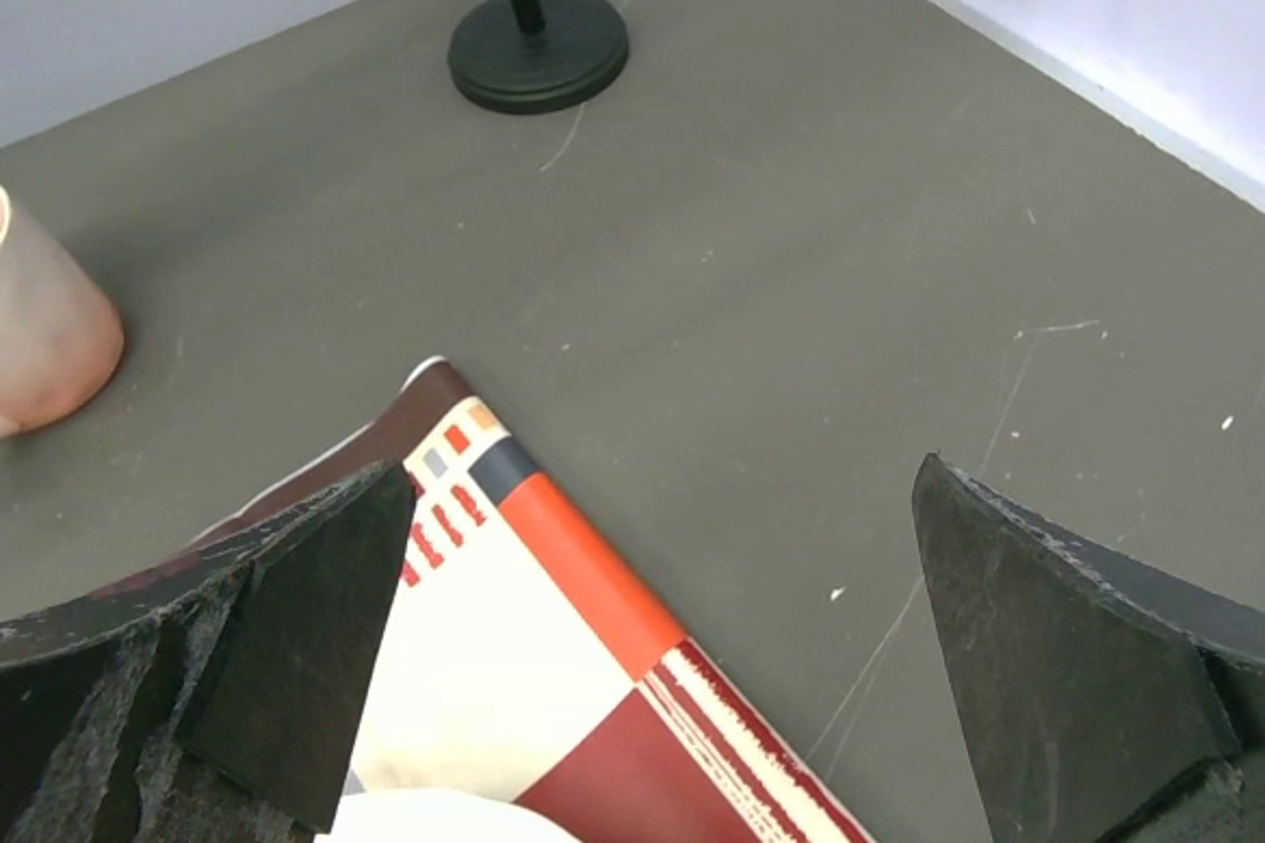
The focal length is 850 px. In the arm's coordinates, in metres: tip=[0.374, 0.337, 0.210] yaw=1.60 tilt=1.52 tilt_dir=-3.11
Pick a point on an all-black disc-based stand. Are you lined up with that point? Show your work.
All-black disc-based stand: pixel (533, 48)
Going straight down, the gripper lands at: (693, 741)
Error right in the picture ≈ -0.091 m
Error up in the picture ≈ 0.391 m
Picture right, in the arm's axes = (cos(yaw), sin(yaw)) = (cos(1.60), sin(1.60)) = (-0.029, 1.000)
Picture up, in the arm's axes = (-sin(yaw), cos(yaw)) = (-1.000, -0.029)
Move = error right × picture right + error up × picture up = -0.091 × (-0.029, 1.000) + 0.391 × (-1.000, -0.029) = (-0.388, -0.102) m
New position = tip + move = (0.374, 0.337) + (-0.388, -0.102) = (-0.014, 0.235) m
Distance to move = √((-0.388)² + (-0.102)²) = 0.401 m
Lined up (within 0.02 m)? 0.401 ≥ 0.02, so no
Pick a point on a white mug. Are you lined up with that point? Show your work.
White mug: pixel (57, 328)
Going straight down, the gripper lands at: (693, 741)
Error right in the picture ≈ -0.280 m
Error up in the picture ≈ 0.168 m
Picture right, in the arm's axes = (cos(yaw), sin(yaw)) = (cos(1.60), sin(1.60)) = (-0.029, 1.000)
Picture up, in the arm's axes = (-sin(yaw), cos(yaw)) = (-1.000, -0.029)
Move = error right × picture right + error up × picture up = -0.280 × (-0.029, 1.000) + 0.168 × (-1.000, -0.029) = (-0.160, -0.285) m
New position = tip + move = (0.374, 0.337) + (-0.160, -0.285) = (0.214, 0.052) m
Distance to move = √((-0.160)² + (-0.285)²) = 0.327 m
Lined up (within 0.02 m)? 0.327 ≥ 0.02, so no
